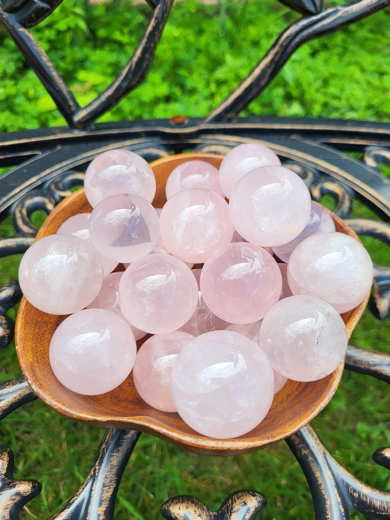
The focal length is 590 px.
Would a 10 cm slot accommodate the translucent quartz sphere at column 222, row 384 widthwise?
Yes.
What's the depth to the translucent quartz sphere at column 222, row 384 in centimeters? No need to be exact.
Approx. 33 cm.
